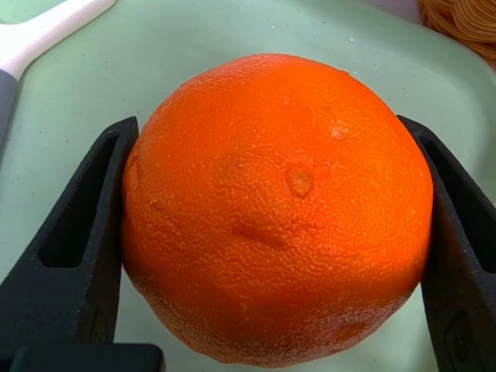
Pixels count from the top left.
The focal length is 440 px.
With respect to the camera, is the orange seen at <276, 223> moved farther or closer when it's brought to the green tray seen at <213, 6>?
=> Farther.
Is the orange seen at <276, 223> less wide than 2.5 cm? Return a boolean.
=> False
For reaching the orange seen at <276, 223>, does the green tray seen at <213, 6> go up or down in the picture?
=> Down.
